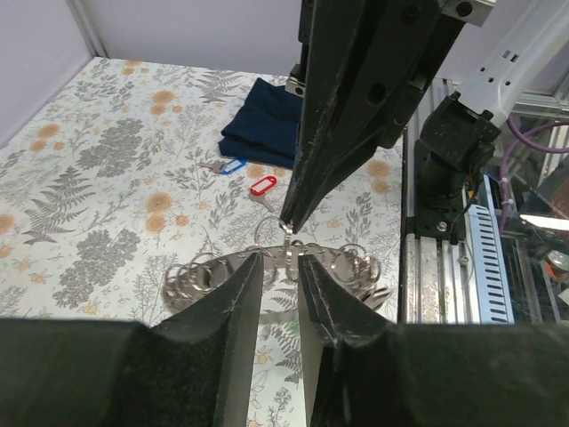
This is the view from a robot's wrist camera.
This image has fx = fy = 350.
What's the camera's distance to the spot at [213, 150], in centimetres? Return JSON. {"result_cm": 60.1}
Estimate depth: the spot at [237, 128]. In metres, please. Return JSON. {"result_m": 0.594}
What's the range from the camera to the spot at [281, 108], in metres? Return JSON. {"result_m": 0.613}
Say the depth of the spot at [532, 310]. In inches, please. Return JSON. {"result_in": 16.7}
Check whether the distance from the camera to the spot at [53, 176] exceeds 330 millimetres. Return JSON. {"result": true}
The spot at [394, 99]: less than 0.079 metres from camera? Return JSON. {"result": false}
